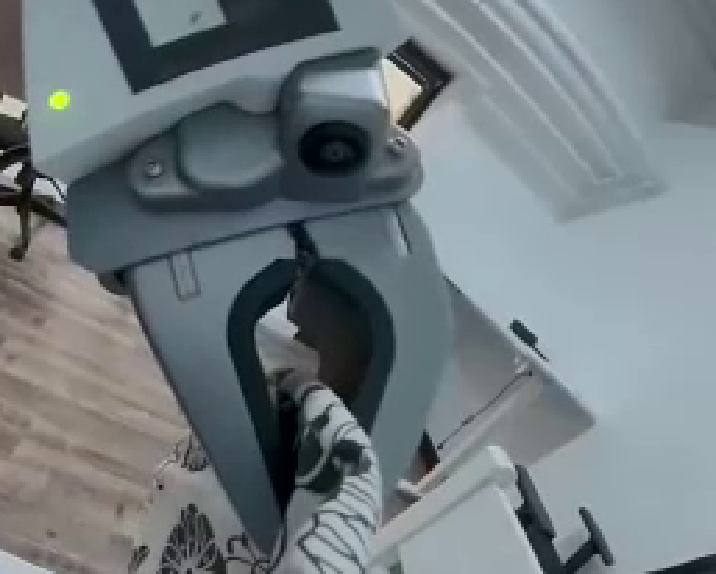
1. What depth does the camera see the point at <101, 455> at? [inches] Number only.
39.0
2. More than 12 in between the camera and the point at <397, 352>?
no
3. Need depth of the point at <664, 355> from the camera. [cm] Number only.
167.0
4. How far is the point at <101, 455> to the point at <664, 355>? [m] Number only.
2.196
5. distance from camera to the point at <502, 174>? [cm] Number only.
258.9
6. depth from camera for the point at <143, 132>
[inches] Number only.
4.3
